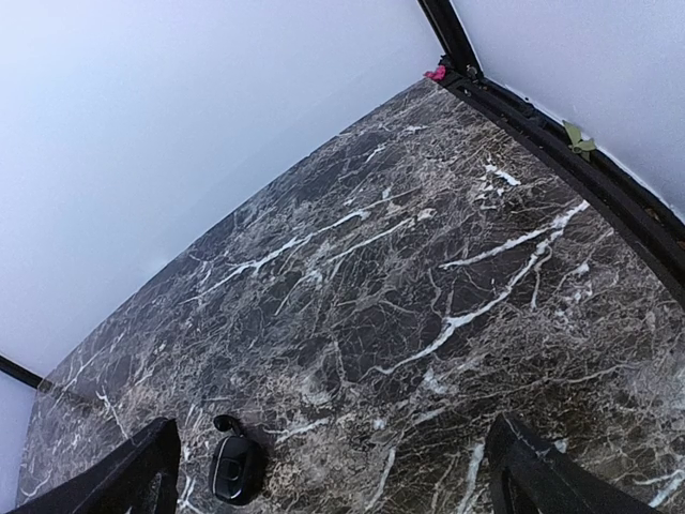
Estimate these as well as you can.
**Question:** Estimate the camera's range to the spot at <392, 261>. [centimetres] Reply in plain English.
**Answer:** The spot at <392, 261> has a depth from the camera of 28.7 cm.

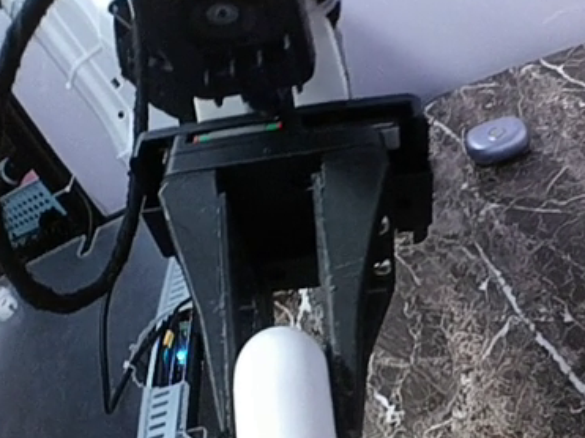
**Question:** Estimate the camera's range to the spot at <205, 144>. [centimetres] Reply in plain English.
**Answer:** The spot at <205, 144> has a depth from the camera of 17.2 cm.

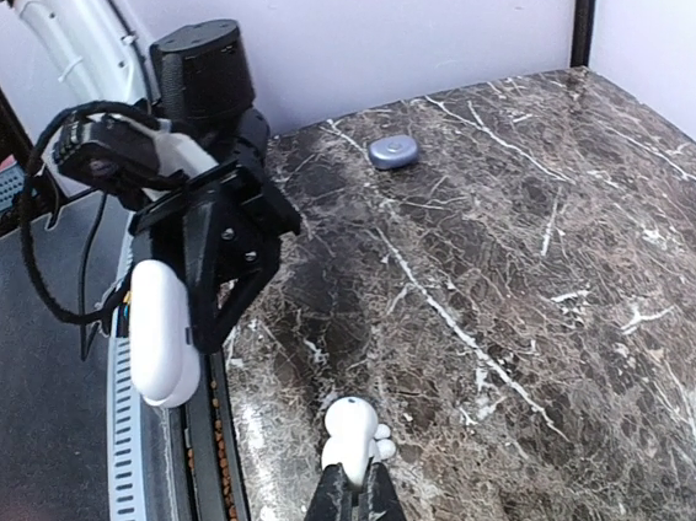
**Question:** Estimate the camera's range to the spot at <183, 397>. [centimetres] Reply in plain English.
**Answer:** The spot at <183, 397> has a depth from the camera of 17.2 cm.

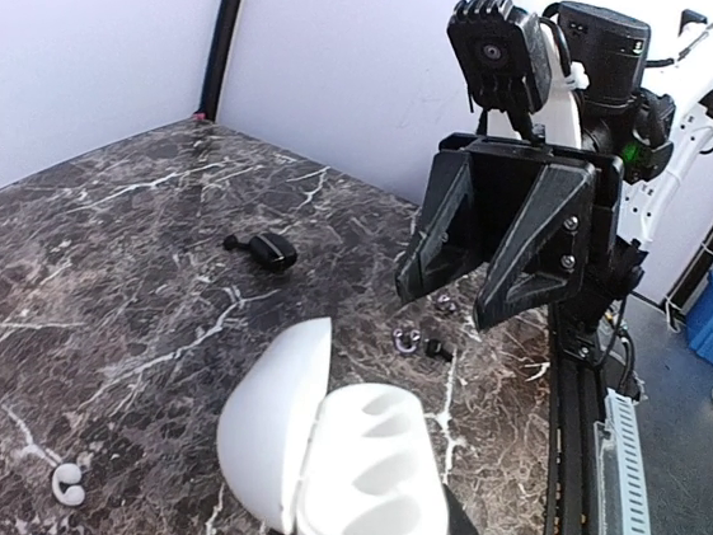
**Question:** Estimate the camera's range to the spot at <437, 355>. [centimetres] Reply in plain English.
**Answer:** The spot at <437, 355> has a depth from the camera of 43.1 cm.

